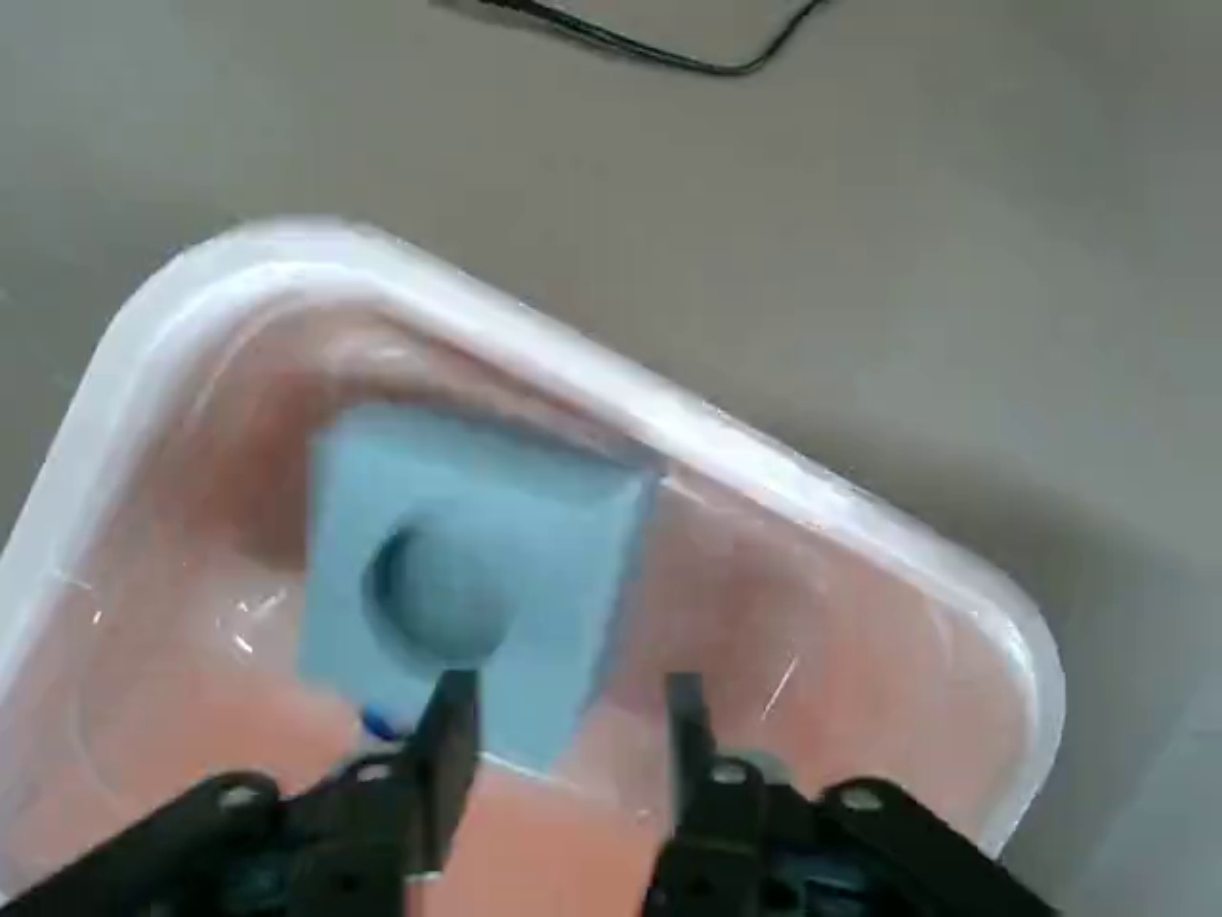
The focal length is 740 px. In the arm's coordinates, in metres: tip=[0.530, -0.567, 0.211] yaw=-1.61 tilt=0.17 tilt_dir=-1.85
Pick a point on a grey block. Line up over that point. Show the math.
Grey block: at (468, 574)
Spot straight below the gripper: (545, 562)
Offset right in the image ≈ -0.028 m
Offset up in the image ≈ -0.006 m
Image right, in the arm's axes = (cos(yaw), sin(yaw)) = (cos(-1.61), sin(-1.61)) = (-0.039, -0.999)
Image up, in the arm's axes = (-sin(yaw), cos(yaw)) = (0.999, -0.039)
Move = offset right · image right + offset up · image up = -0.028 · (-0.039, -0.999) + (-0.006) · (0.999, -0.039) = (-0.005, 0.028) m
New position = tip + move = (0.530, -0.567) + (-0.005, 0.028) = (0.525, -0.539) m
Distance to move = √((-0.005)² + 0.028²) = 0.028 m
Already lined up (within 0.02 m)? 0.028 ≥ 0.02, so no
